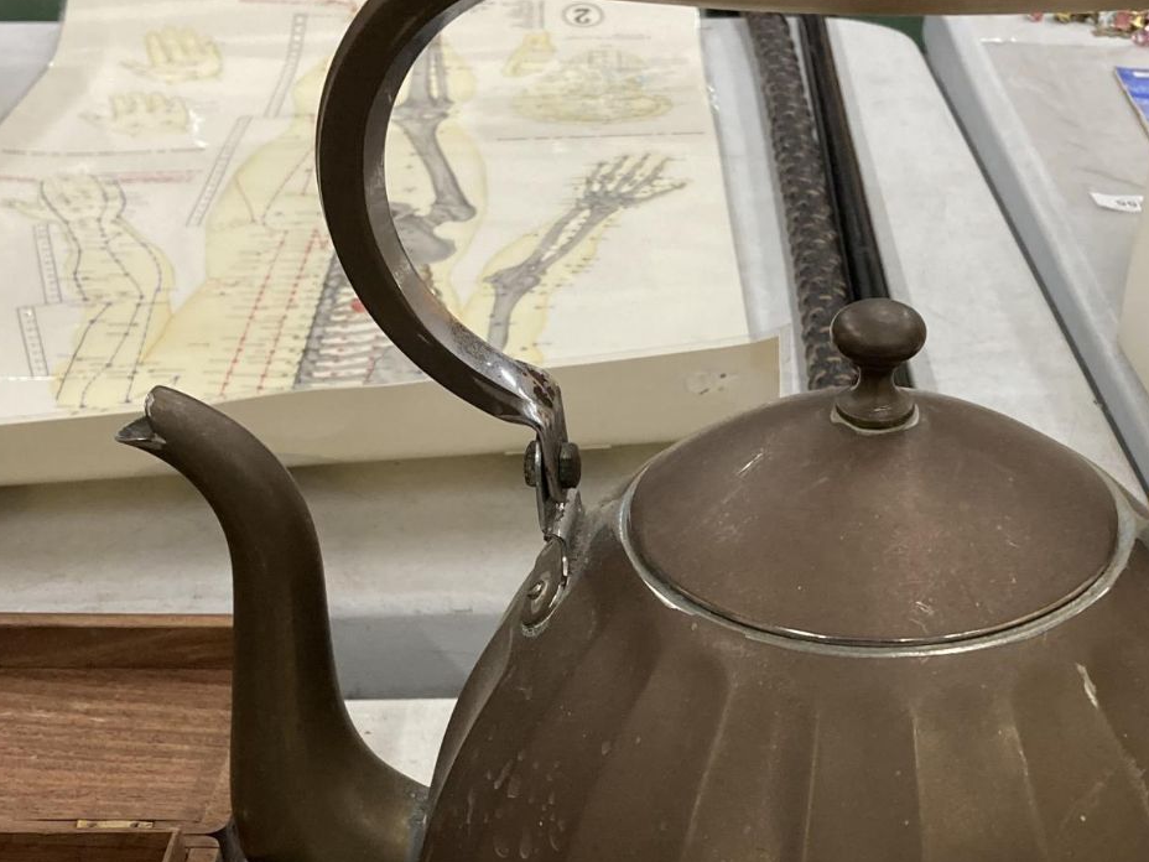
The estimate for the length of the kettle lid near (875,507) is 9.3 cm.
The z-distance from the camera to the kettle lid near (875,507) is 44.6 cm.
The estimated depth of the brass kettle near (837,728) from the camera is 43.5 cm.
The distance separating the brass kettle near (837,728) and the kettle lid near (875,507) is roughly 4.3 cm.
